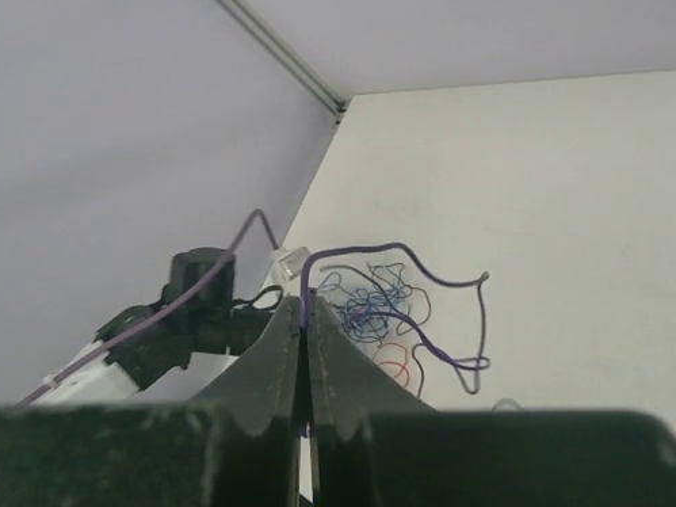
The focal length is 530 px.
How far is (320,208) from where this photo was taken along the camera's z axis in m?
1.006

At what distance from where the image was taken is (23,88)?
2.388 ft

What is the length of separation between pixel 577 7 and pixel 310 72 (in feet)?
1.791

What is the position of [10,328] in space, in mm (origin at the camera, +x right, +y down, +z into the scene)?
(-500, 115, 776)

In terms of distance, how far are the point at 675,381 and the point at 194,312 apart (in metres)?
0.499

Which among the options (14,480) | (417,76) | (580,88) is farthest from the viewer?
(417,76)

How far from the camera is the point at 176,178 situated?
92.8cm

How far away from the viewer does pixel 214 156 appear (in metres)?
0.974

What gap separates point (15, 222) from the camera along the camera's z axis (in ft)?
2.475

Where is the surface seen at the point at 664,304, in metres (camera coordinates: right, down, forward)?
(0.349, 0.054, 0.582)

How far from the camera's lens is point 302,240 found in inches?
39.36

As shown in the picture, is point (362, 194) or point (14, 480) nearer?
point (14, 480)

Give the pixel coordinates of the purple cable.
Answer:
(397, 244)

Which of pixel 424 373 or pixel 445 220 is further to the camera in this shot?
pixel 445 220

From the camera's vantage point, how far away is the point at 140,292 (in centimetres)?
92.0

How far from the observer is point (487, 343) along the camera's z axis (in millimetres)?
685

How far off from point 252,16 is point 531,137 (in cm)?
54.2

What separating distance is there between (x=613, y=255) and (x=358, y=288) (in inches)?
14.54
